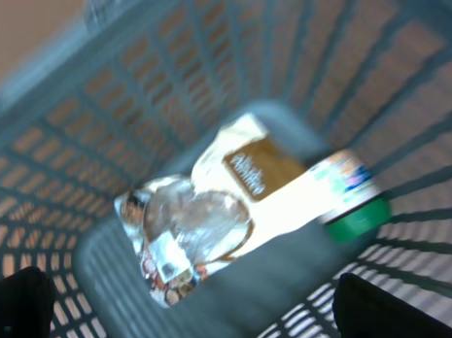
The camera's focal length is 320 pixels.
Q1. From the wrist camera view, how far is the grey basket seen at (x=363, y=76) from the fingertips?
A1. Close to 10.0 in.

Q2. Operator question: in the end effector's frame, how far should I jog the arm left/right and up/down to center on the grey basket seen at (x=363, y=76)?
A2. It's 5.8 in to the right and 1.2 in up in the gripper's frame.

